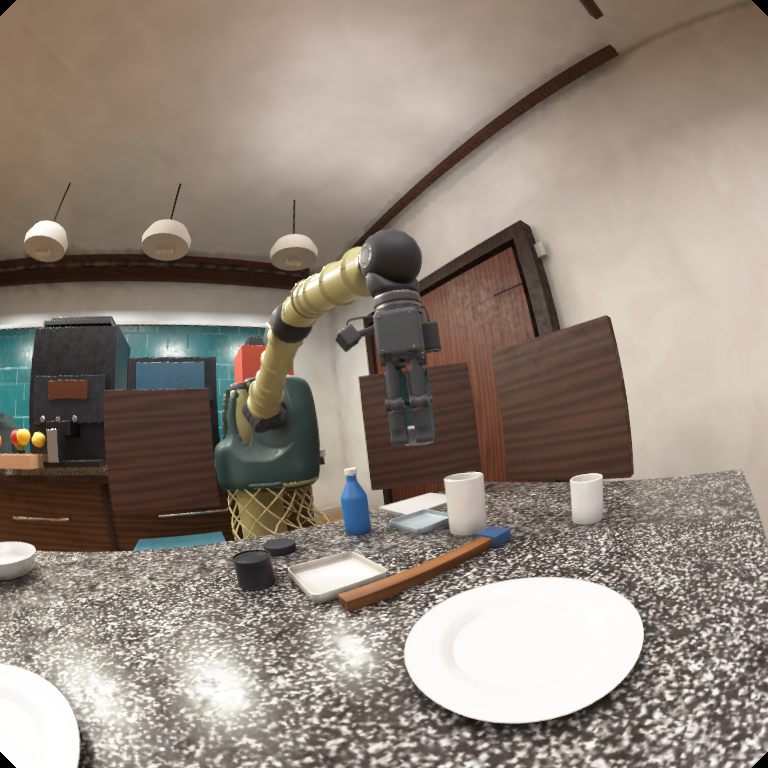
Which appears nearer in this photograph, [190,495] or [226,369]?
[190,495]

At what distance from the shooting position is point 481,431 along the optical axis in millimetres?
2161

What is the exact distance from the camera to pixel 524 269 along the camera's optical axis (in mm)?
1799

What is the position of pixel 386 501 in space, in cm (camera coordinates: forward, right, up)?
(310.9, 2.5, -119.3)

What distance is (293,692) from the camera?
0.203m

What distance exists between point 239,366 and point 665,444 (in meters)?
2.625

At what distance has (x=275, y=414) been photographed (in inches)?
45.10

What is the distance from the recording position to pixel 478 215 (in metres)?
2.212

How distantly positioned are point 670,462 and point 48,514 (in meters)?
3.511

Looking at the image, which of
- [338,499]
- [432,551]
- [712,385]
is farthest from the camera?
[338,499]

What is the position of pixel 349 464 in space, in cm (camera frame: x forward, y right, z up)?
(401.3, -44.3, -103.4)

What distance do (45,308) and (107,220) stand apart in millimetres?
1429

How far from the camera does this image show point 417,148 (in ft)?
7.038

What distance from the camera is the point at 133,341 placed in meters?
2.450

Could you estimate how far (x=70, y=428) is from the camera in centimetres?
112.6

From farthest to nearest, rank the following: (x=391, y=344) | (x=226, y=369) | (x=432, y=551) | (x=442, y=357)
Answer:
1. (x=226, y=369)
2. (x=442, y=357)
3. (x=432, y=551)
4. (x=391, y=344)

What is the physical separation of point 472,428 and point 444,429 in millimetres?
121

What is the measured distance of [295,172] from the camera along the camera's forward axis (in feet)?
7.404

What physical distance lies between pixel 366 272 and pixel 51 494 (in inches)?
86.51

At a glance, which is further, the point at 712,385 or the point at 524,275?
the point at 524,275

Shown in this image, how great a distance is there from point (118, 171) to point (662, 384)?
4.033 metres

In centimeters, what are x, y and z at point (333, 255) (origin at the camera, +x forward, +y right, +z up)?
(376.6, -63.3, 161.0)

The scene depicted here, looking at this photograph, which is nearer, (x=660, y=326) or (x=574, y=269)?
(x=660, y=326)
